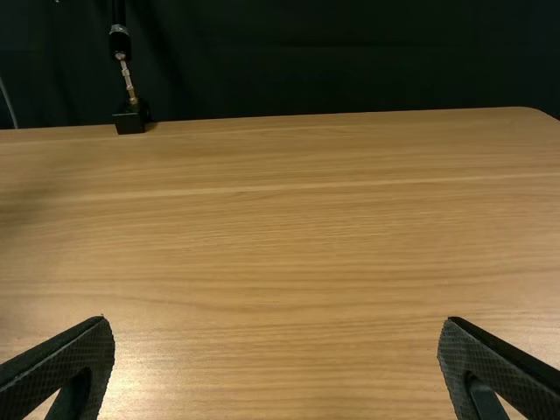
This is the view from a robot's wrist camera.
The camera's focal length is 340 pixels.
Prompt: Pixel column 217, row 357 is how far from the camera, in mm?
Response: 242mm.

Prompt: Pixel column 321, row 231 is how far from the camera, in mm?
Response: 348mm.

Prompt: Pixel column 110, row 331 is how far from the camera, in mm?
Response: 95mm.

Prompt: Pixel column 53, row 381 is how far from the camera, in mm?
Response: 71mm.

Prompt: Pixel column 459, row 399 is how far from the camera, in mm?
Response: 83mm.

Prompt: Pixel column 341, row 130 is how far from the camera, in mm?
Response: 543mm.

